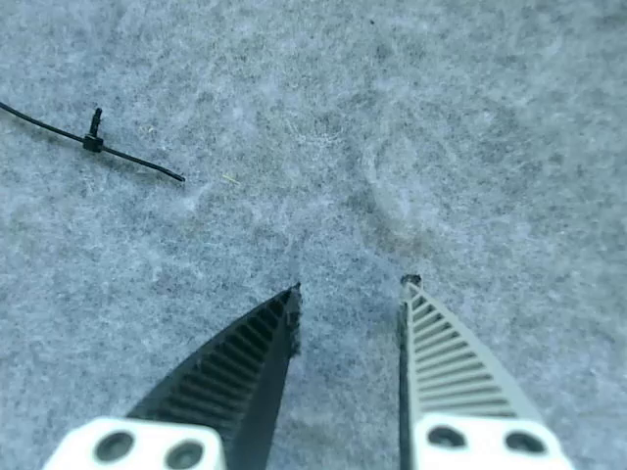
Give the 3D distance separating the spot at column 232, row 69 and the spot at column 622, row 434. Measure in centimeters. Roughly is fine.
18 cm.

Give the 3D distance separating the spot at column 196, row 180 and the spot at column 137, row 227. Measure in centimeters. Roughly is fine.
3 cm.

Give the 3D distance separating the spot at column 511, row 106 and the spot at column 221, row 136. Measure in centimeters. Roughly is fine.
10 cm.

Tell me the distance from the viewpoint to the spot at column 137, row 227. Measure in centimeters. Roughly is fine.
16 cm.

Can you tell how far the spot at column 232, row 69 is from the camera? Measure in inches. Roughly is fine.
6 in.

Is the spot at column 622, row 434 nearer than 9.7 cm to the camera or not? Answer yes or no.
No.

